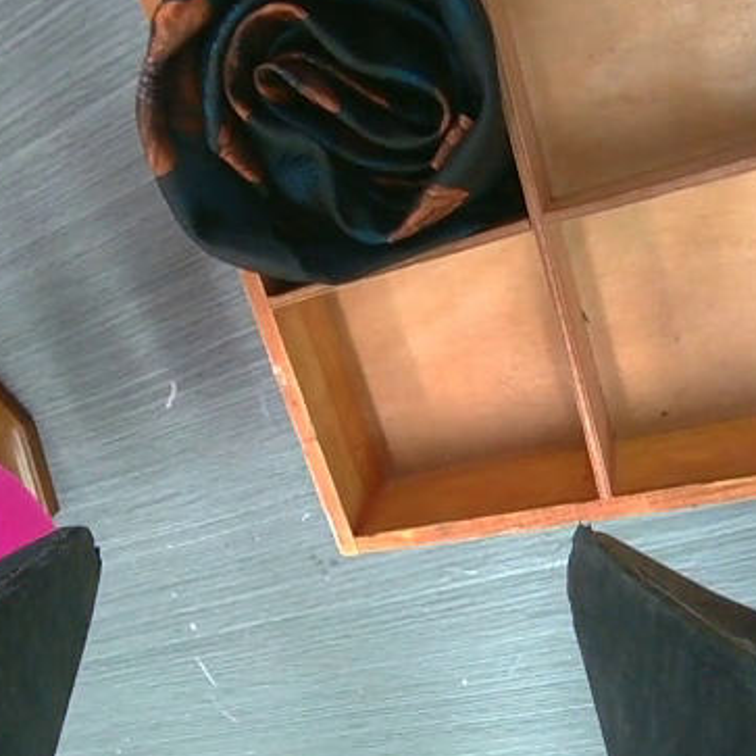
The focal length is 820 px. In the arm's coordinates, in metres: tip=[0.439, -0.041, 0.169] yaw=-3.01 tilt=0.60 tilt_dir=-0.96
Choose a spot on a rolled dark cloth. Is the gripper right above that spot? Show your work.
Rolled dark cloth: at (311, 94)
Spot straight below the gripper: (465, 355)
Offset right in the picture ≈ -0.037 m
Offset up in the picture ≈ 0.082 m
Picture right, in the arm's axes = (cos(yaw), sin(yaw)) = (cos(-3.01), sin(-3.01)) = (-0.991, -0.131)
Picture up, in the arm's axes = (-sin(yaw), cos(yaw)) = (0.131, -0.991)
Move = offset right × picture right + offset up × picture up = -0.037 × (-0.991, -0.131) + 0.082 × (0.131, -0.991) = (0.047, -0.076) m
Target = tip + move = (0.439, -0.041) + (0.047, -0.076) = (0.486, -0.117) m
Distance to move = √(0.047² + (-0.076)²) = 0.089 m
Lined up (within 0.02 m)? 0.089 ≥ 0.02, so no
